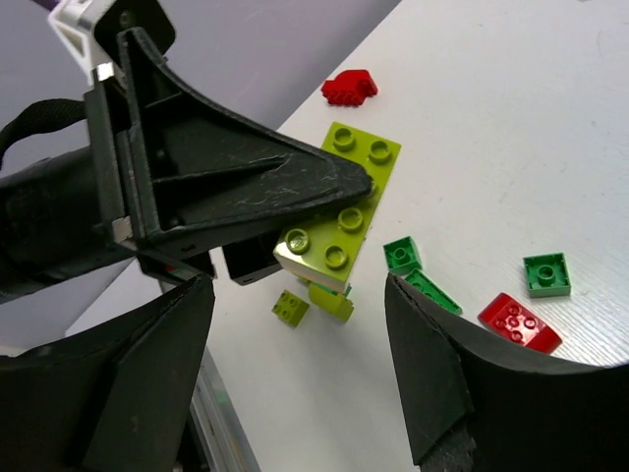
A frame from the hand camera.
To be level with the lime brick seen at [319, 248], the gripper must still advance 0.5 inches.
